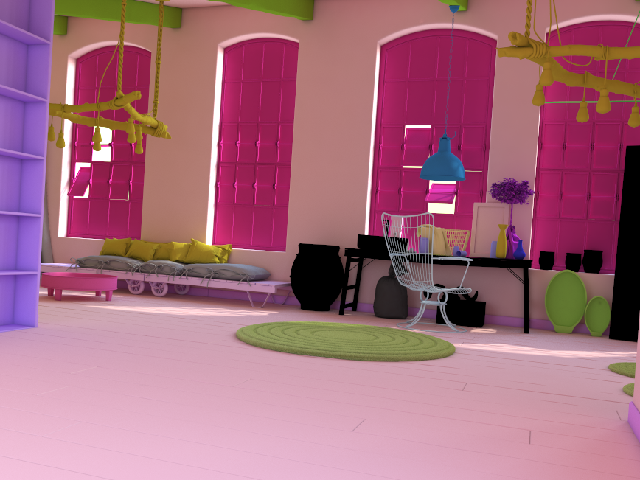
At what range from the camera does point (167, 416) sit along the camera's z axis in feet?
9.76

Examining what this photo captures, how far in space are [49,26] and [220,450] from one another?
4.21 meters

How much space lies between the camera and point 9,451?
2.35m

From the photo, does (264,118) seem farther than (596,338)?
Yes

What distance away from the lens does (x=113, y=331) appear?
5402 millimetres

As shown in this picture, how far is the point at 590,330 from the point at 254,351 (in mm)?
4401

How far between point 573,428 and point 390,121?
6031 millimetres

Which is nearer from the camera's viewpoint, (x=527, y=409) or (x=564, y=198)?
(x=527, y=409)

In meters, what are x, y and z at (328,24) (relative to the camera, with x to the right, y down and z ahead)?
(0.11, -2.87, 8.82)

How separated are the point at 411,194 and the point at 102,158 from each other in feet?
29.3

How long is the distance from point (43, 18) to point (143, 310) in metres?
3.08

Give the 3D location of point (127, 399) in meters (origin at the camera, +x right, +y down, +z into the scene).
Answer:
(-0.96, 0.80, 3.22)

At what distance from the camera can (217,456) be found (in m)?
2.46

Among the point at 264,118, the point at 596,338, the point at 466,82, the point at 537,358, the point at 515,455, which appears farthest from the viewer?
the point at 264,118

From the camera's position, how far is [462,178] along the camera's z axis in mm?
7487

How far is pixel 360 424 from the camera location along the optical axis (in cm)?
307

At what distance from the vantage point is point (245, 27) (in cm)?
920

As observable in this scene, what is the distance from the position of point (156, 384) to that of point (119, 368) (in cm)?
47

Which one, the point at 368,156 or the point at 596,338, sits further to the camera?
the point at 368,156

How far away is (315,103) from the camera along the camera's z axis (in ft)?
29.0

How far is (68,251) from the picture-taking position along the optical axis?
10043 millimetres

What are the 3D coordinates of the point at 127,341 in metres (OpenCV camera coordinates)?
(-1.47, 0.78, 4.94)

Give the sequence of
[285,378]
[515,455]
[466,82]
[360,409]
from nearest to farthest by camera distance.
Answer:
[515,455], [360,409], [285,378], [466,82]
